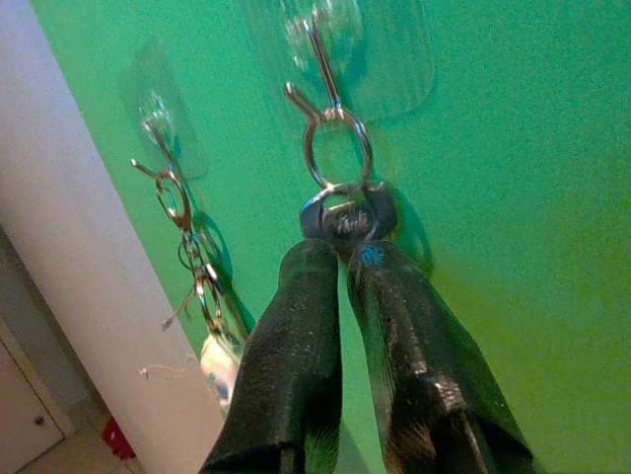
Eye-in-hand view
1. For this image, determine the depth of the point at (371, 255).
Approximately 9.2 cm.
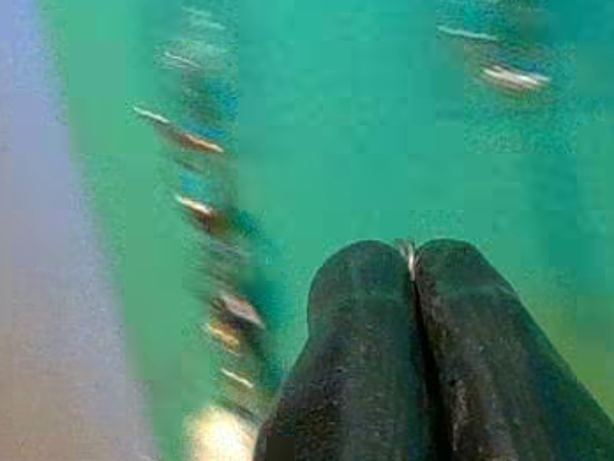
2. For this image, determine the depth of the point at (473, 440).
Approximately 6.2 cm.
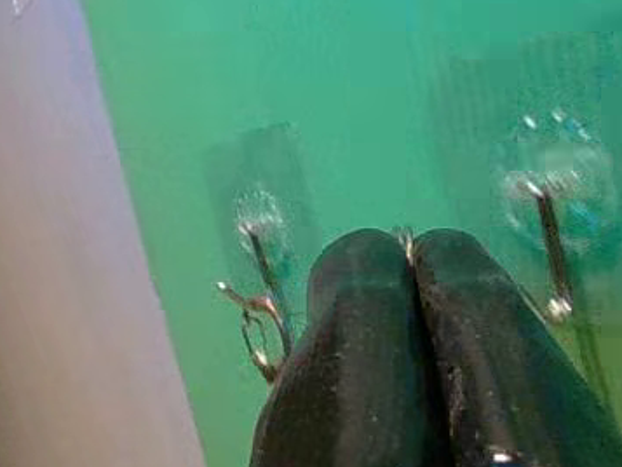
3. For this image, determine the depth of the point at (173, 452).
Approximately 31.8 cm.
